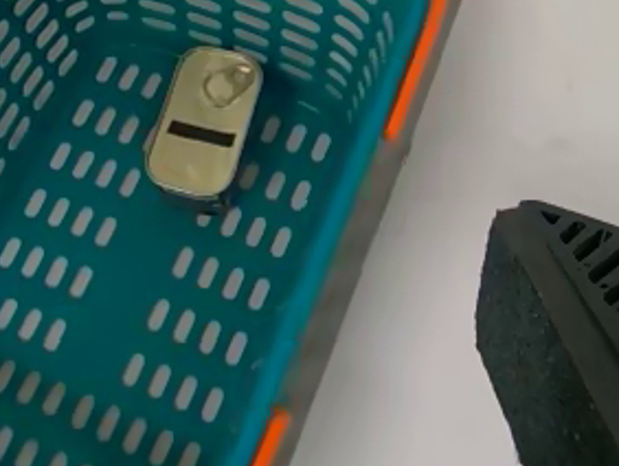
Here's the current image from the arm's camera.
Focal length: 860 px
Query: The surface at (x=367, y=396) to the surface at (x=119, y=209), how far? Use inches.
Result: About 9.5 inches.
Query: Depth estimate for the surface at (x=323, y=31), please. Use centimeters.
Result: Close to 52.0 centimeters.
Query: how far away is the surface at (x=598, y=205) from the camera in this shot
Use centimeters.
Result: Estimated at 43.4 centimeters.
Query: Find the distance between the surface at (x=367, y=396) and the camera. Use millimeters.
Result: Looks like 403 millimeters.
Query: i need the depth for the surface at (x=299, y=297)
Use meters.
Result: The camera is 0.353 meters from the surface at (x=299, y=297).
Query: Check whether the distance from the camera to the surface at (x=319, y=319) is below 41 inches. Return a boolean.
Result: True
